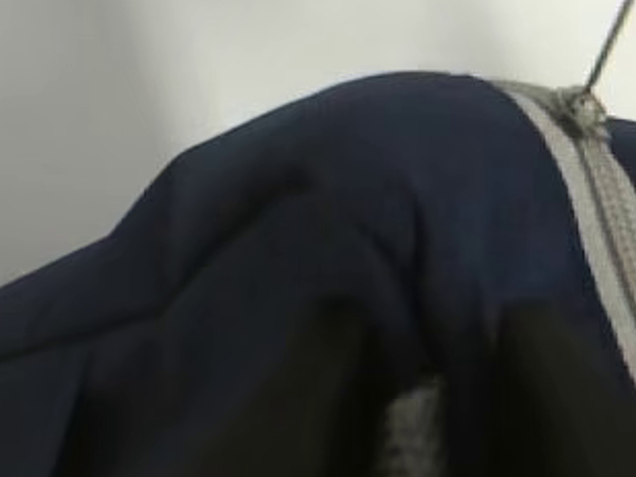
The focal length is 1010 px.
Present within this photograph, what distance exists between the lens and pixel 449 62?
1.574 ft

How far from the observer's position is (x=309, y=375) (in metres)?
0.097

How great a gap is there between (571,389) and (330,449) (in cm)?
2.4

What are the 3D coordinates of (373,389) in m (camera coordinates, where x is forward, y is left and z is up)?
(0.109, -0.006, -0.016)

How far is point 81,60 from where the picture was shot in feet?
1.170

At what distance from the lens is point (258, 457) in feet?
0.274

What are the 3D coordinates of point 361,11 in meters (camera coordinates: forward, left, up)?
(0.452, -0.019, 0.103)

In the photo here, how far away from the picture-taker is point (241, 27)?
405mm

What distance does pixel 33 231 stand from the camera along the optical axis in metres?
0.329

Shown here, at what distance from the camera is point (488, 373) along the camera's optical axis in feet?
0.360

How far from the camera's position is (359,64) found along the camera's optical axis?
17.38 inches

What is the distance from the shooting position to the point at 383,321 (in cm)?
11.1

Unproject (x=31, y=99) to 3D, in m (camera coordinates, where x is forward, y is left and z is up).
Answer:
(0.341, 0.093, 0.046)
